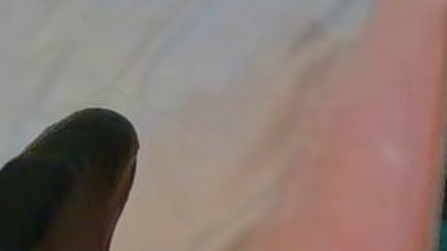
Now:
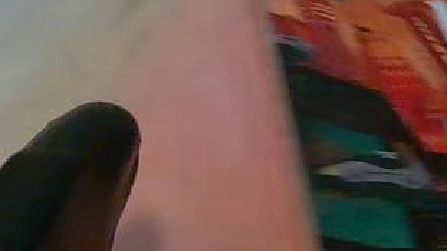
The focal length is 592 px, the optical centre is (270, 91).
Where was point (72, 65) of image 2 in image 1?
[254, 78]
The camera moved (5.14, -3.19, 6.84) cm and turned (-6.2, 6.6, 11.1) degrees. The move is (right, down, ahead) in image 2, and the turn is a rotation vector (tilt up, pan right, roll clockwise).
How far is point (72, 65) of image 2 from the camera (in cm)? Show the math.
Same point in image 1: (254, 78)
Lens distortion: small
Corrected for the turn = (254, 78) rotated by (6.2, -6.6, -11.1) degrees = (177, 23)
Parallax in x = 177 − 72 = 105 px
Pixels from centre = 177 − 270 = -93 px
Depth = (focal length × move right − pixels from centre × move ahead) / parallax = (592 × 5.14 − (-93) × 6.84) / 105 = (3042.88 − (-636.12)) / 105 = 3679 / 105 = 35.0 cm
